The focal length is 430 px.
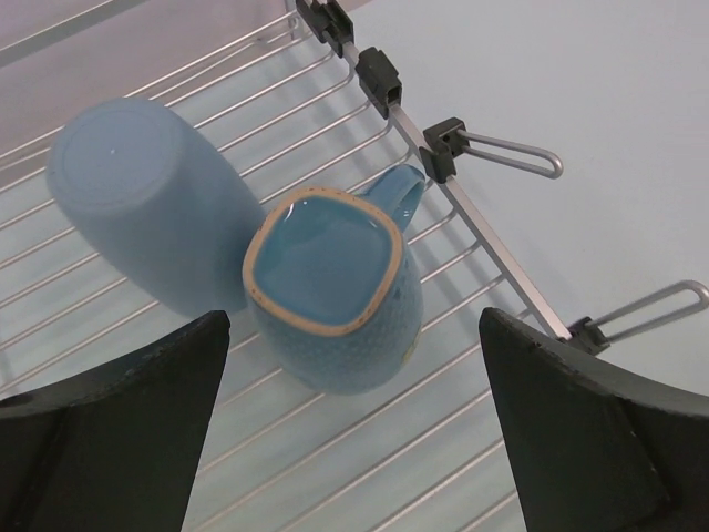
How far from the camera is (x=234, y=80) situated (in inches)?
13.40

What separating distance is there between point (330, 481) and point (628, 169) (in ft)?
0.979

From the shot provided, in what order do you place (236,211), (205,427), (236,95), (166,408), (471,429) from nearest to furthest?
1. (166,408)
2. (205,427)
3. (236,211)
4. (471,429)
5. (236,95)

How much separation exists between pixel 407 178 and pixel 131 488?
0.159 metres

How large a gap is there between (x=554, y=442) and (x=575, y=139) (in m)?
0.292

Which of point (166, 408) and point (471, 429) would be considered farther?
point (471, 429)

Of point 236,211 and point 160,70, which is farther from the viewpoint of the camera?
point 160,70

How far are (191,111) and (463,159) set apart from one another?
0.695 feet

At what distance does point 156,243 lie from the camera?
0.165 m

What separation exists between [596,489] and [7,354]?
348mm

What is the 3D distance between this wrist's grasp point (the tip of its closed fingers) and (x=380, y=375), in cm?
4.8

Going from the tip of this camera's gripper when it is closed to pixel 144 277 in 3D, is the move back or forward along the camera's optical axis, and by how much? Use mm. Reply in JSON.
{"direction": "forward", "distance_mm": 38}

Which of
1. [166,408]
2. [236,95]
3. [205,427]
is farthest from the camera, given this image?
[236,95]

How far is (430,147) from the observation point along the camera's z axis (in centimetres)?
24.6

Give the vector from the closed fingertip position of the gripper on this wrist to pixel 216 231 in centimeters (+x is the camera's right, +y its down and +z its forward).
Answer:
(-5.7, -3.4, 3.1)

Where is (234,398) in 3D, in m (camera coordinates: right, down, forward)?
(-0.079, 0.082, 0.274)

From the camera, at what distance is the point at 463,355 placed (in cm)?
27.6

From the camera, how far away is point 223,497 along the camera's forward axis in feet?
0.852

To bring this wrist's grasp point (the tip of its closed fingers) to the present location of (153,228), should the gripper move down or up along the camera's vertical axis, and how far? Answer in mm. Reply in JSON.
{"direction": "up", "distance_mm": 33}

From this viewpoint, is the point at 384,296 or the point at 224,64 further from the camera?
the point at 224,64

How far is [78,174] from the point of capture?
155mm

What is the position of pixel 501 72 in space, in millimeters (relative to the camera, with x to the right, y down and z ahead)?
(112, -155, 338)

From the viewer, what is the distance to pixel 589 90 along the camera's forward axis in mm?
332

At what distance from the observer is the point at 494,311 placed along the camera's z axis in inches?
5.47

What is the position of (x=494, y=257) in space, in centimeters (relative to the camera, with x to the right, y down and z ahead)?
(7.3, -0.6, 23.3)

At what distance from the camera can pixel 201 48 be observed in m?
0.343

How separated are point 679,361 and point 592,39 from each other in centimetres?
25.6
